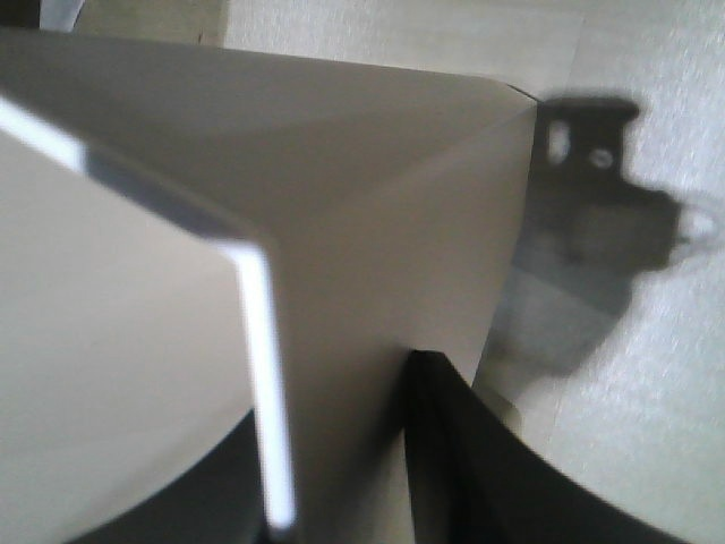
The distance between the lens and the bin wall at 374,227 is 8.6 centimetres.
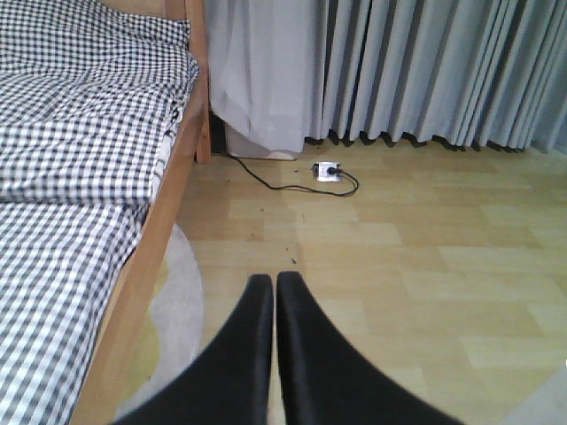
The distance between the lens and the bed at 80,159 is 85.5 centimetres.
